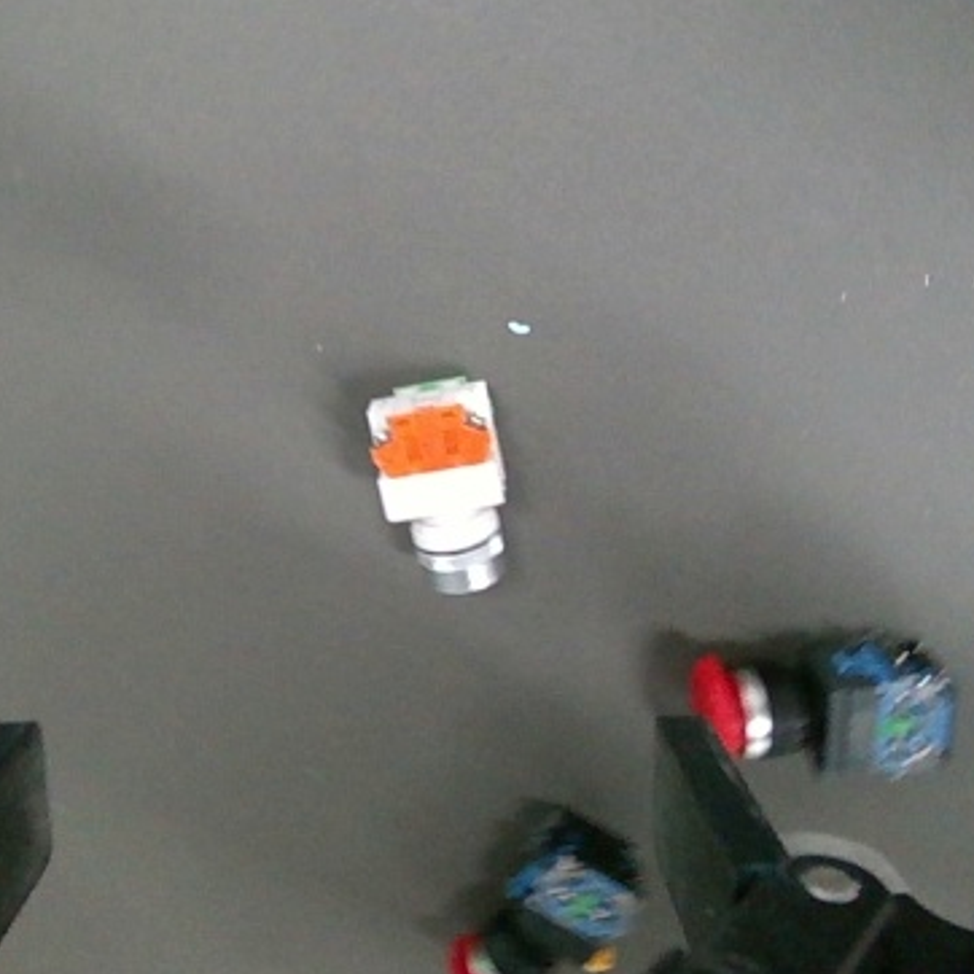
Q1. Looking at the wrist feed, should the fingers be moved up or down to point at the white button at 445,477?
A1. up

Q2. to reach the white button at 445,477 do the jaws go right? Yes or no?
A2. yes

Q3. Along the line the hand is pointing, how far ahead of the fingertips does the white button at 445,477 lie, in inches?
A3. 6.0 inches

